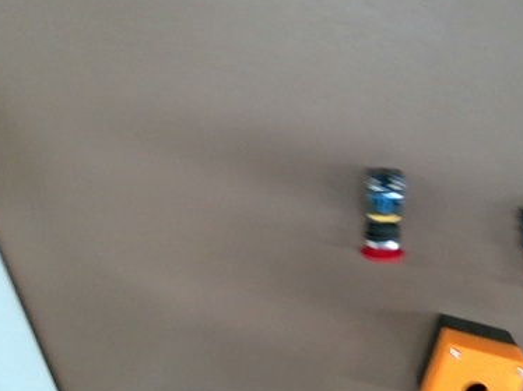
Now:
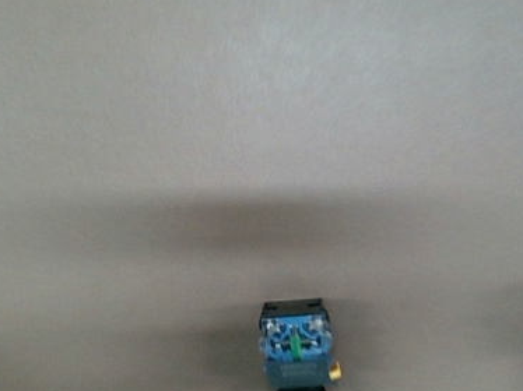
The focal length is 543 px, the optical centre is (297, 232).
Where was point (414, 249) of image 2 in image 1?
[297, 123]
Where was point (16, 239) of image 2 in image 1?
[63, 51]
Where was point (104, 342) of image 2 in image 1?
[101, 130]
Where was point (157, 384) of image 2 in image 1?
[126, 165]
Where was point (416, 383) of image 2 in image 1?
[280, 208]
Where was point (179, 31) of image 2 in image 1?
out of view
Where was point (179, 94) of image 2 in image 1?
out of view
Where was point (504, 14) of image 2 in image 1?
out of view
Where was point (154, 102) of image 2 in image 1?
out of view
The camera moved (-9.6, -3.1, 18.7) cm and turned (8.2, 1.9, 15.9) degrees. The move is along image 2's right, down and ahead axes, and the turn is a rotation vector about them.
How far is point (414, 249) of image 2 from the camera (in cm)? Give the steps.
In image 1: (297, 123)
Lens distortion: small
Without the rotation = (297, 123) rotated by (-8.2, -1.9, -15.9) degrees = (261, 208)
Shift in x = 261 − 414 = -153 px
Pixels from centre = 261 − 297 = -36 px
Depth = (focal length × move right − pixels from centre × move ahead) ÷ shift = (543 × (-9.6) − (-36) × 18.7) ÷ (-153) = (-5212.8 − (-673.2)) ÷ (-153) = -4539.6 ÷ (-153) = 29.7 cm
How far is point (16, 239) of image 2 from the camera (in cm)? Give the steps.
In image 1: (63, 51)
Lens distortion: small
Without the rotation = (63, 51) rotated by (-8.2, -1.9, -15.9) degrees = (19, 202)
Shift in y = 202 − 239 = -37 px
Pixels from centre = 202 − 232 = -30 px
Depth = (focal length × move down − pixels from centre × move ahead) ÷ shift = (543 × (-3.1) − (-30) × 18.7) ÷ (-37) = (-1683.3 − (-561)) ÷ (-37) = -1122.3 ÷ (-37) = 30.3 cm
